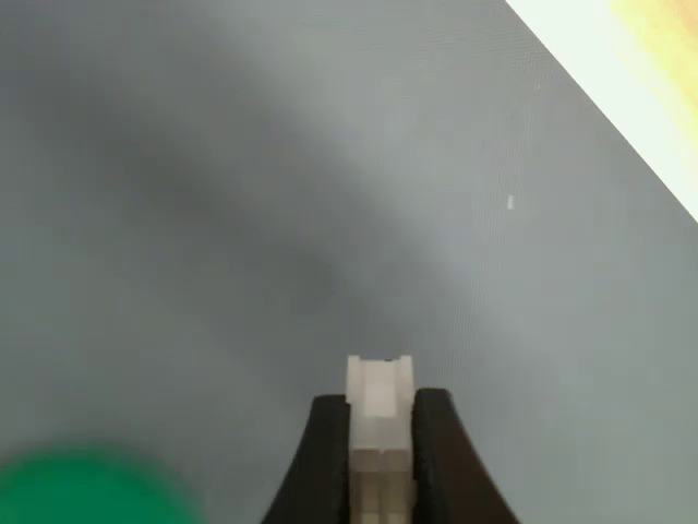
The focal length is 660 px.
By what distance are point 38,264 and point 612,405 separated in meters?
0.19

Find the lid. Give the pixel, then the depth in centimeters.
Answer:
(88,489), 23.1 centimeters

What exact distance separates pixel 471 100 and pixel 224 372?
0.12 metres

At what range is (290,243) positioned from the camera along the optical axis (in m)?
0.21

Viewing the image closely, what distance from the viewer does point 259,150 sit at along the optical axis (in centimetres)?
19.7

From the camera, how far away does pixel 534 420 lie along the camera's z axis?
8.96 inches

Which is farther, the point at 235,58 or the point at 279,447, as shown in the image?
the point at 279,447

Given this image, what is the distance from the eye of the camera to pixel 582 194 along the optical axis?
0.20m

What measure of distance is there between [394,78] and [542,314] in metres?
0.09

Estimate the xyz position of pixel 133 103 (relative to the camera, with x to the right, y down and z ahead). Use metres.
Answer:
(-0.062, -0.046, 0.192)

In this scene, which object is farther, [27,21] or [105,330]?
[105,330]

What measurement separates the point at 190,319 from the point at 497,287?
99mm

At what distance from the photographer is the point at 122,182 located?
7.86 inches

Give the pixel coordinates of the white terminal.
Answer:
(381, 382)

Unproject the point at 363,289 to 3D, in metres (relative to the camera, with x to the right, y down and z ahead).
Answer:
(0.005, 0.009, 0.212)

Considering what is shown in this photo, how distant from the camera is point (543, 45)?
0.19 m

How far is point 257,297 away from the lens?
21.2 centimetres

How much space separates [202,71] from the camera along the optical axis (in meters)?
0.19
